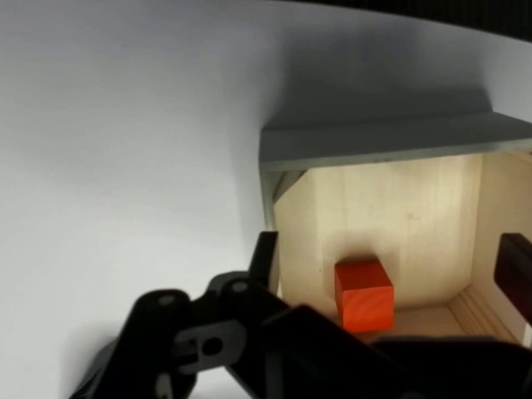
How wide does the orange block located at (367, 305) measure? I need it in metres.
Roughly 0.034 metres.
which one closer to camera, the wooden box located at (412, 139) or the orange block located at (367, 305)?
The wooden box is closest.
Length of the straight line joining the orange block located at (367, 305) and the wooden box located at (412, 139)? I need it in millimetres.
My estimate is 103 millimetres.
